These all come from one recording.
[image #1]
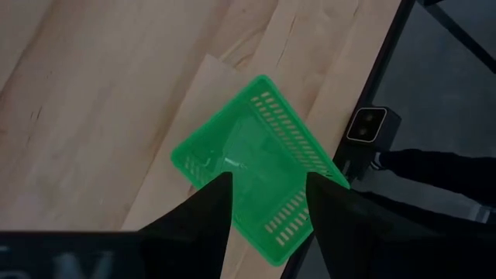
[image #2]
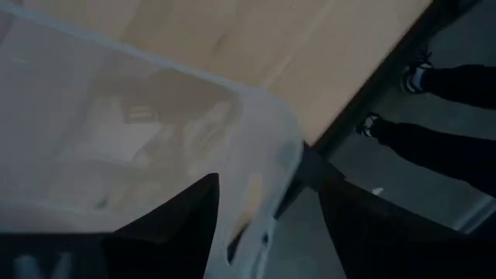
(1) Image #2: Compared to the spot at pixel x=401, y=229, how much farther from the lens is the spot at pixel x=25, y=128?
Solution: About 9.3cm
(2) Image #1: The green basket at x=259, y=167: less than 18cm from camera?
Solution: No
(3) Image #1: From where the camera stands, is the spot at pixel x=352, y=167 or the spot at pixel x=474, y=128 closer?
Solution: The spot at pixel x=352, y=167
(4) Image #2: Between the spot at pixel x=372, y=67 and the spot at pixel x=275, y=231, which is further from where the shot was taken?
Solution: The spot at pixel x=275, y=231
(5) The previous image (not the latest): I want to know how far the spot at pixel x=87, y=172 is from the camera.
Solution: About 23.8cm
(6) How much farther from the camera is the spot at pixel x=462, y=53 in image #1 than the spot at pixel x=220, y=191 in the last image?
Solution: 119.1cm
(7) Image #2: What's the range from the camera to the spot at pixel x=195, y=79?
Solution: About 16.4cm
